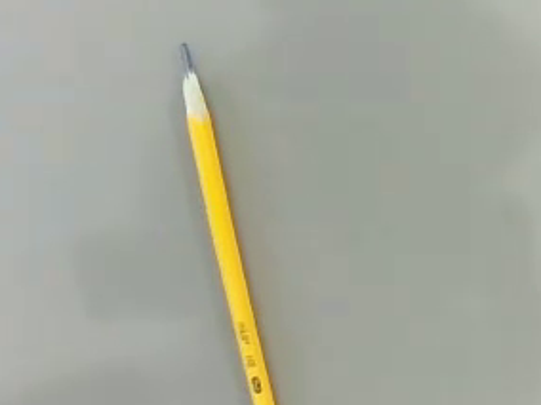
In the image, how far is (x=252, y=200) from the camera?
235mm

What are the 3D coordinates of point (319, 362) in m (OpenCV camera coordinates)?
(0.018, 0.059, 0.250)

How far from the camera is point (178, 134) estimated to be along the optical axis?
0.761ft

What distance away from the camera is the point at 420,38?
0.705 feet

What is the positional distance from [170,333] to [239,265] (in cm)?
4.2

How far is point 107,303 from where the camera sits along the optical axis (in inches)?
9.93

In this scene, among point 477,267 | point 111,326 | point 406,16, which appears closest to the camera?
point 406,16

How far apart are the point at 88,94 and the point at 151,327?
8.9 cm

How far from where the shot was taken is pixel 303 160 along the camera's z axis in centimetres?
23.0

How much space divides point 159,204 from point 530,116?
0.130 metres

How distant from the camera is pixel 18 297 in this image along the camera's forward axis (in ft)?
0.840

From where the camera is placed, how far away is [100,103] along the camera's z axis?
23.2 cm

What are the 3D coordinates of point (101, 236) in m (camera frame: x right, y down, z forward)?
(-0.061, 0.012, 0.245)

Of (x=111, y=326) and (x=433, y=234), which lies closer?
(x=433, y=234)

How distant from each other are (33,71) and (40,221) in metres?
0.055

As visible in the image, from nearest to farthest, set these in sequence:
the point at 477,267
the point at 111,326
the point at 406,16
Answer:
the point at 406,16, the point at 477,267, the point at 111,326

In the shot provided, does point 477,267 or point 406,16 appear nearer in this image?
point 406,16

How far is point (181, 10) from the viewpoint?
220mm

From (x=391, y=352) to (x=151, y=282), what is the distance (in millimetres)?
91

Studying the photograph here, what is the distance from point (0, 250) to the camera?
0.251 meters

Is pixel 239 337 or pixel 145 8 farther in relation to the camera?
pixel 239 337

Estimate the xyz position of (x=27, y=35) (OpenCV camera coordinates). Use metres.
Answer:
(-0.084, -0.059, 0.227)

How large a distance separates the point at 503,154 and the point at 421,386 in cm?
9.2
